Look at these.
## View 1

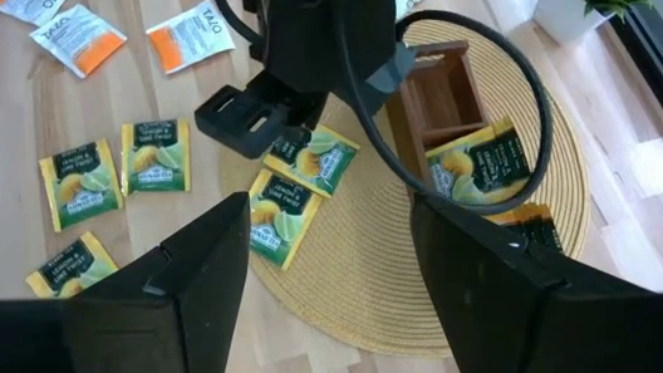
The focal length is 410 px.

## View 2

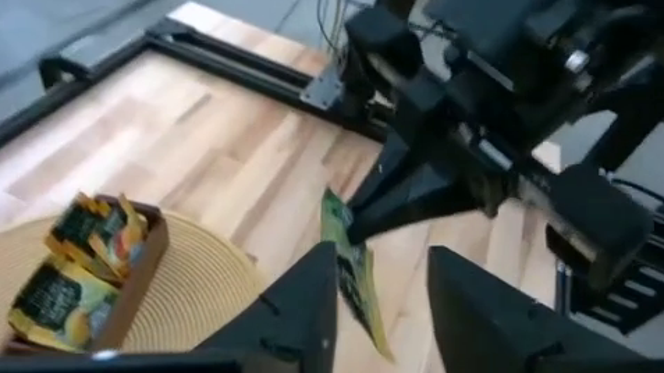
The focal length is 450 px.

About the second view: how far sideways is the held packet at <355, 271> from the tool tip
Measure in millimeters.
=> 6 mm left
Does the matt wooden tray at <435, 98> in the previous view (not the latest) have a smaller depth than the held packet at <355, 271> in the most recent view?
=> no
